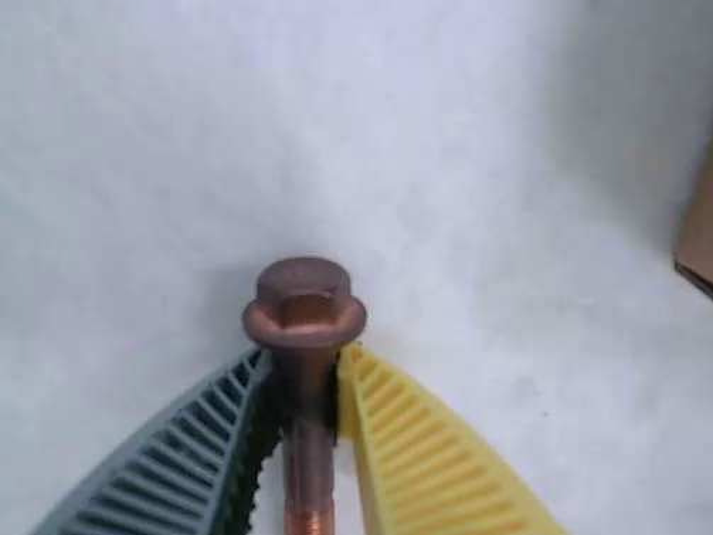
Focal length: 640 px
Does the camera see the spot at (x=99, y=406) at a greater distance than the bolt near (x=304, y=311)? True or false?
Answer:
True.
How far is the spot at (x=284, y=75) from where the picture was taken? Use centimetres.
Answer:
Somewhere near 11.5 cm.
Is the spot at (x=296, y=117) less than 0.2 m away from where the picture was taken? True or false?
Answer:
True.
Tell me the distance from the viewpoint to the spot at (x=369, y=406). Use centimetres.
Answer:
10.6 cm, roughly.
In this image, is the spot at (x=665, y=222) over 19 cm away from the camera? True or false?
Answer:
False.
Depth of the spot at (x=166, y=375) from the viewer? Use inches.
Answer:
That's 5.1 in.
